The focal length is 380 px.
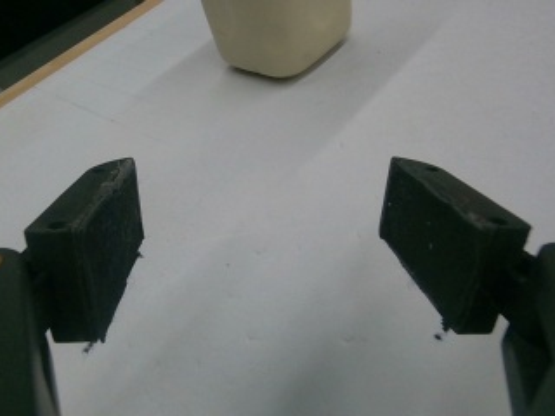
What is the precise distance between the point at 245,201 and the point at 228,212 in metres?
0.01

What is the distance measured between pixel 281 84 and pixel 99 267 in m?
0.21

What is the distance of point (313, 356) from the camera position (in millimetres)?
137

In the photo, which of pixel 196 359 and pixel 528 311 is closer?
pixel 528 311

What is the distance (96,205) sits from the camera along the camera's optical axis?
0.08m

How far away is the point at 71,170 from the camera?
243 mm

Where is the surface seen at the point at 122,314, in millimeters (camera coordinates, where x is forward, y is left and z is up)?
(162, 69, -48)

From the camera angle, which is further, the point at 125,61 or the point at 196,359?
the point at 125,61

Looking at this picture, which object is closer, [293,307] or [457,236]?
[457,236]

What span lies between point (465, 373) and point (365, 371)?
0.102ft

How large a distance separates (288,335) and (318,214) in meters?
0.06

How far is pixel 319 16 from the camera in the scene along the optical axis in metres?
0.24

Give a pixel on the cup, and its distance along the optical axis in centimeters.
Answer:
[278,33], 23.1 centimeters

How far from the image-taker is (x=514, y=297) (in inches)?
3.09

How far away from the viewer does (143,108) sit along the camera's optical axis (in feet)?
0.91

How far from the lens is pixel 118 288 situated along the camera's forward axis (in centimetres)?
9.0

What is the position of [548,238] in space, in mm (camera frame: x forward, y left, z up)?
(152, -103, -12)

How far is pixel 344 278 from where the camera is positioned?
15.6cm
